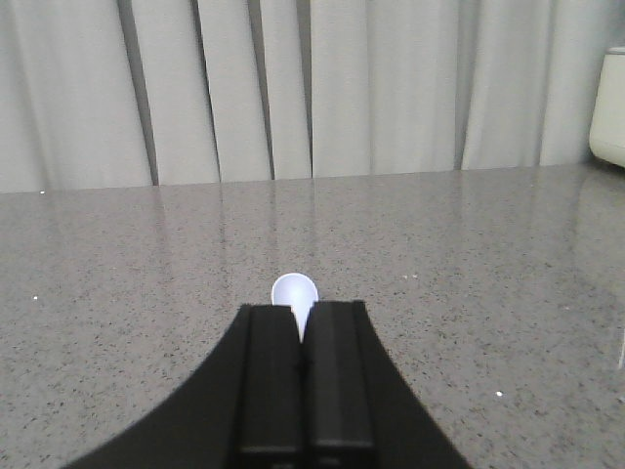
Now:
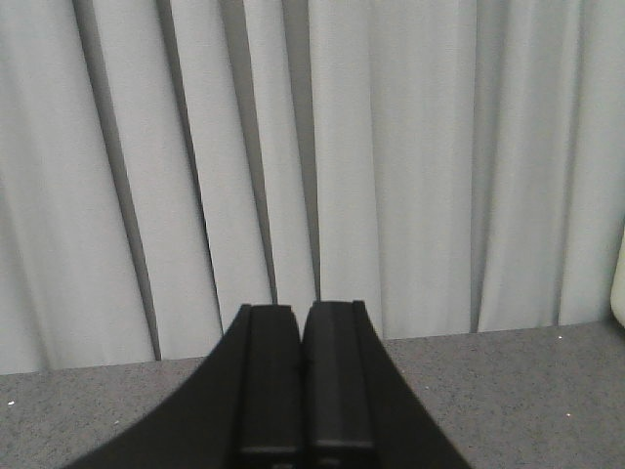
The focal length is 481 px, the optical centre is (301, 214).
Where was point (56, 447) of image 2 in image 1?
[58, 224]
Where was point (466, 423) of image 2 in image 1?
[444, 210]
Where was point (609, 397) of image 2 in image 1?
[582, 196]
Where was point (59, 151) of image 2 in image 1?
out of view
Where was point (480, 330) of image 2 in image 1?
[464, 167]
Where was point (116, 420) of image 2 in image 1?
[116, 212]
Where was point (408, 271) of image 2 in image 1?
[397, 106]
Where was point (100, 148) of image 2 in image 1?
out of view
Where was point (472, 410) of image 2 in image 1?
[450, 204]
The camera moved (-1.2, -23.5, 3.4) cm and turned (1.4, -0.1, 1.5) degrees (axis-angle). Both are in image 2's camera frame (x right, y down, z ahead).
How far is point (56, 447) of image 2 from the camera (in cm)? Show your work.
Match in image 1: (58, 224)
Lens distortion: small
With the camera's turn undone = (58, 224) rotated by (-1.4, 0.1, -1.5) degrees = (59, 242)
Parallax in y = 242 - 447 = -205 px
Pixels from centre = 242 - 214 = 28 px
Depth = (focal length * move down - pixels from centre * move ahead) / parallax = (481 * (-23.5) - 28 * 3.4) / (-205) = (-11303.5 - 95.2) / (-205) = -11398.7 / (-205) = 55.6 cm
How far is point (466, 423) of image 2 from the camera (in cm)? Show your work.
Match in image 1: (444, 210)
Lens distortion: small
With the camera's turn undone = (444, 210) rotated by (-1.4, 0.1, -1.5) degrees = (445, 218)
Parallax in y = 218 - 423 = -205 px
Pixels from centre = 218 - 214 = 4 px
Depth = (focal length * move down - pixels from centre * move ahead) / parallax = (481 * (-23.5) - 4 * 3.4) / (-205) = (-11303.5 - 13.6) / (-205) = -11317.1 / (-205) = 55.2 cm
